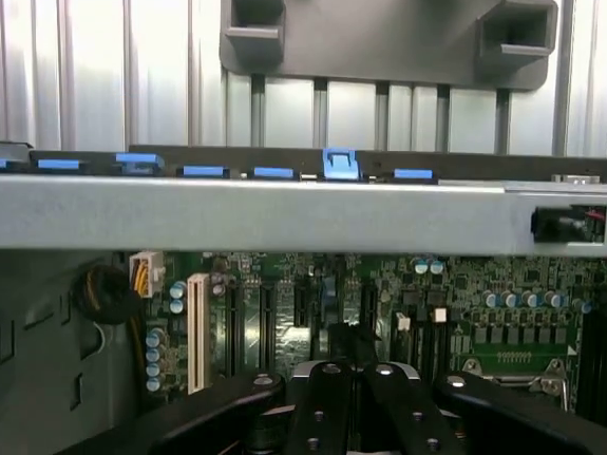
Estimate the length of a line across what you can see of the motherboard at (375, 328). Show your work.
Real size: about 27.4 cm
Edges: (146, 323), (582, 333)
Size in the image = sqrt((582 - 146)^2 + (333 - 323)^2) = 436 px
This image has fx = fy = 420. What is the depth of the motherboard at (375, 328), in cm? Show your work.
Depth = focal length * real size / size in the image = 420 * 27.4 / 436 = 26.4 cm
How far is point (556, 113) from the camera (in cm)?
27.5
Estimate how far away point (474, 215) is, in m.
0.10
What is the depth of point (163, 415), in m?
0.08
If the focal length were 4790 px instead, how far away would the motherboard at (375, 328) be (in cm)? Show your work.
Depth = focal length * real size / size in the image = 4790 * 27.4 / 436 = 301.0 cm
